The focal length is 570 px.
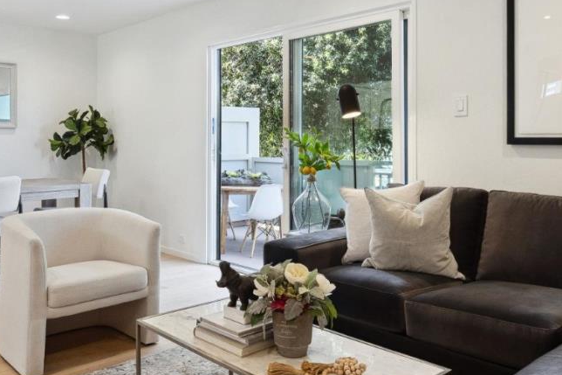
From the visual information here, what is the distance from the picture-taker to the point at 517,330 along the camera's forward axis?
7.36 feet

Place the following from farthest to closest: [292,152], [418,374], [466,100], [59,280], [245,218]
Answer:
[245,218] → [292,152] → [466,100] → [59,280] → [418,374]

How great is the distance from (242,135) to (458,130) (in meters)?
2.56

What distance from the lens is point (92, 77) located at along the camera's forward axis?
667 cm

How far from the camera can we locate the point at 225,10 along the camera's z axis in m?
4.92

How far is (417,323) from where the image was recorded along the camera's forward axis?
2534 millimetres

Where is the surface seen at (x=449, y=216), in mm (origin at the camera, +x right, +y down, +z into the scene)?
(872, 140, 3064)

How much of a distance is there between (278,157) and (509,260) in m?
2.65

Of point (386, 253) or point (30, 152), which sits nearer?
point (386, 253)

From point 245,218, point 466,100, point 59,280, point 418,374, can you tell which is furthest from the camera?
point 245,218

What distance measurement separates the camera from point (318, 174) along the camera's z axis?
14.2ft

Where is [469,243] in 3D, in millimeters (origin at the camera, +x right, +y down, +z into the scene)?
(970, 278, 3062)

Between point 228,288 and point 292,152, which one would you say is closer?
point 228,288

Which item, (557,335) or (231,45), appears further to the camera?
(231,45)

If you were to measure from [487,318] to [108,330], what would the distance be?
7.37ft

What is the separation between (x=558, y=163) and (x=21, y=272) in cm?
279

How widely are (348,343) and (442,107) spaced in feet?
6.01

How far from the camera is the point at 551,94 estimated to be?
120 inches

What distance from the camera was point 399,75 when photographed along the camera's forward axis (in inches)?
146

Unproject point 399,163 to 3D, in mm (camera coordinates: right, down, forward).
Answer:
(764, -172, 3793)

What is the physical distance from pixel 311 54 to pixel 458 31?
124 cm

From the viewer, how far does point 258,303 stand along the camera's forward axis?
2018 mm

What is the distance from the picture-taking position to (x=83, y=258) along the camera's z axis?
3.35 metres
